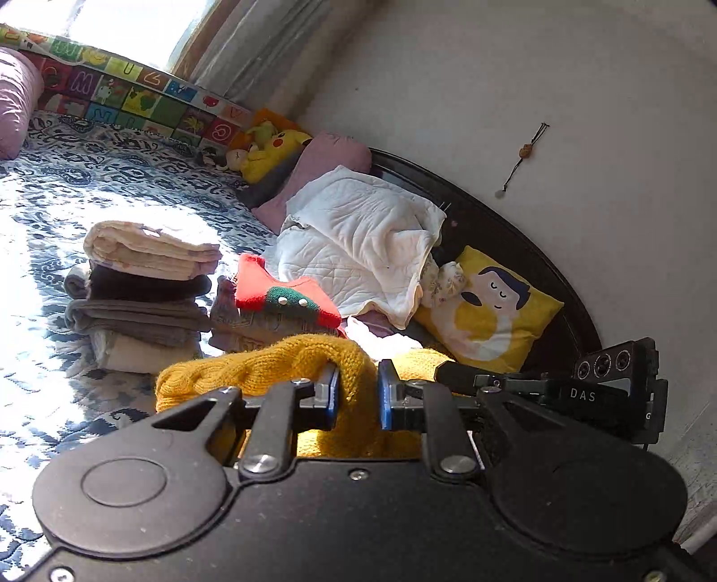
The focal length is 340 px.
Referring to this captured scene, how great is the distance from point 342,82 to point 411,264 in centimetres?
132.5

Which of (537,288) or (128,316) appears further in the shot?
(537,288)

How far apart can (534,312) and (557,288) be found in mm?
182

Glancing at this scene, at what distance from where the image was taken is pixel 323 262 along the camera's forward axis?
3.281 ft

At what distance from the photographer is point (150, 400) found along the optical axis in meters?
0.420

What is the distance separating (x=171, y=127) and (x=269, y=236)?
2.838ft

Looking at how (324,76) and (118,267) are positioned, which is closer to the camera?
(118,267)

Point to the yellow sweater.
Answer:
(287, 363)

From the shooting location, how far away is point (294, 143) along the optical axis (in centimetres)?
161.3

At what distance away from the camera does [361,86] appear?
1.556 meters

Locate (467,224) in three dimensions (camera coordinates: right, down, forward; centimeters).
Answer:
(39.0, -23.5, 116.3)

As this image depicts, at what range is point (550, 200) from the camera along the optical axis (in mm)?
1051

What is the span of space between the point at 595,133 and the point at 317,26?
4.951ft

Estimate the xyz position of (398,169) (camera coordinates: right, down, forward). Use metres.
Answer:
(0.162, -0.508, 1.356)

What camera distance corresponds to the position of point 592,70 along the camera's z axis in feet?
2.983

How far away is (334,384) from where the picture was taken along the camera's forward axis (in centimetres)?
10.9

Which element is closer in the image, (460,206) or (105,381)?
(105,381)

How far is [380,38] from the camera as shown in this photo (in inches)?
59.10
